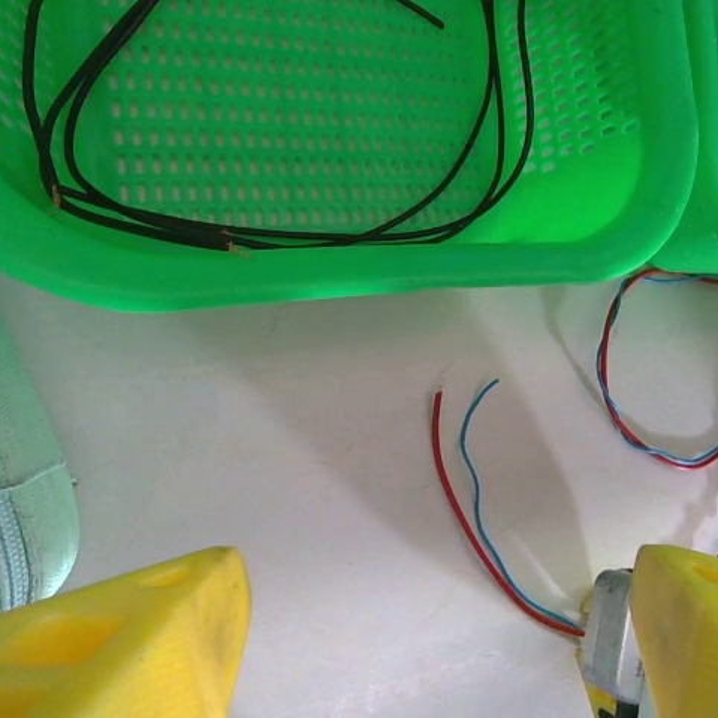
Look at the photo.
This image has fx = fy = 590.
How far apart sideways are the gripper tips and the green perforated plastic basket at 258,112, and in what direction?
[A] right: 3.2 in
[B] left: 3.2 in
[B] left: 3.2 in
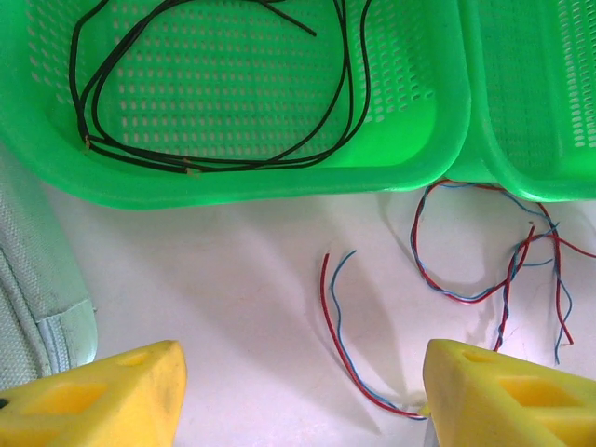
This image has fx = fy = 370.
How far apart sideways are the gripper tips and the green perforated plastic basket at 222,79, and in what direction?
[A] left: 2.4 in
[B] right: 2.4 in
[A] left: 2.4 in
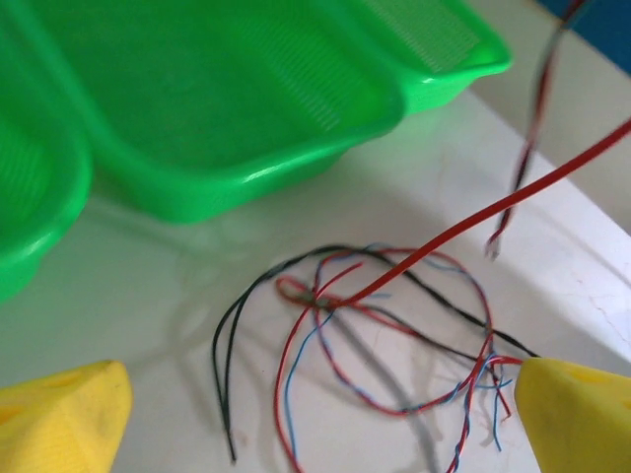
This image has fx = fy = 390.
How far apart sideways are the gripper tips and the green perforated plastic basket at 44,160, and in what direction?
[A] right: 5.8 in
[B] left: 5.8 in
[B] left: 5.8 in
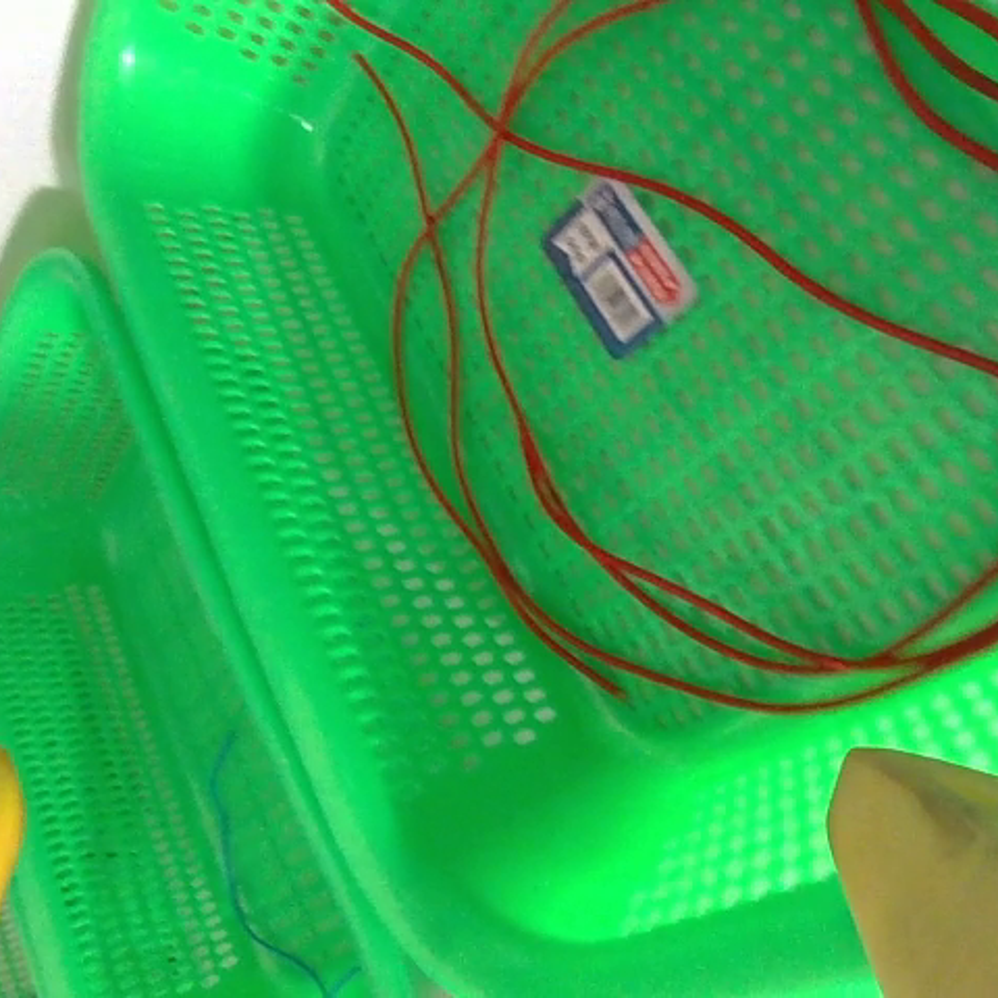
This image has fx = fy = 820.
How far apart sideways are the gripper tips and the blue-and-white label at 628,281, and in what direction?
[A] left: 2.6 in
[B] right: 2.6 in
[B] right: 2.6 in
